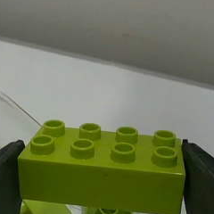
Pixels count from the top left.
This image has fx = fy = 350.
(1) Quick one: depth of the lime brick @ x=102, y=167, in cm?
Solution: 12.9 cm
(2) Find the depth of the point at x=59, y=154. Answer in cm.
Solution: 13.5 cm
(3) Is the point at x=144, y=97 more in the foreground than the point at x=41, y=136?
Solution: no
(4) What distance is the point at x=164, y=203 from the camera at, in cm?
Solution: 13.0 cm
(5) Does the point at x=197, y=212 lie beyond 18 cm of the camera?
Solution: no
(6) Find the depth of the point at x=122, y=53. Answer in cm.
Solution: 39.2 cm
